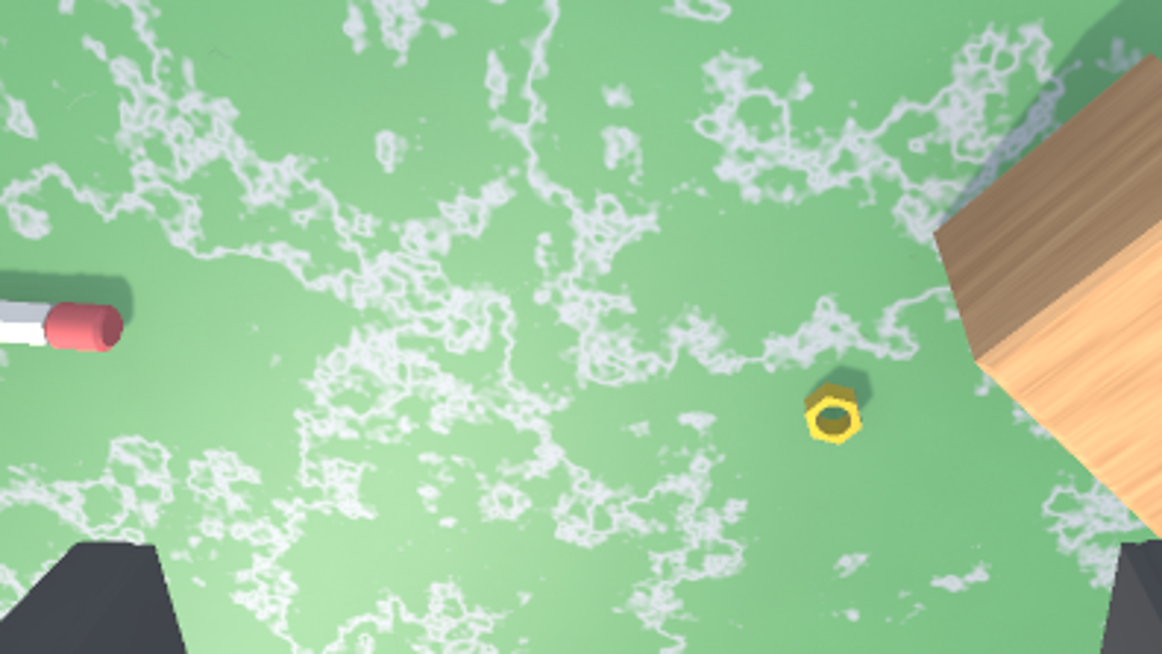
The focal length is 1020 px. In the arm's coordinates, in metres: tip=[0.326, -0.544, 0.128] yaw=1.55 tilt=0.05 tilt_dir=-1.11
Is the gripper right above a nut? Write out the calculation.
Nut: pixel (831, 426)
Where the gripper would land: (697, 254)
Gap right in the image ≈ 0.025 m
Gap up in the image ≈ -0.035 m
Image right, in the arm's axes = (cos(yaw), sin(yaw)) = (cos(1.55), sin(1.55)) = (0.021, 1.000)
Image up, in the arm's axes = (-sin(yaw), cos(yaw)) = (-1.000, 0.021)
Move = gap right × image right + gap up × image up = 0.025 × (0.021, 1.000) + (-0.035) × (-1.000, 0.021) = (0.036, 0.024) m
Goal = tip + move = (0.326, -0.544) + (0.036, 0.024) = (0.362, -0.520) m
Distance to move = √(0.036² + 0.024²) = 0.043 m
Lined up (within 0.02 m)? 0.043 ≥ 0.02, so no
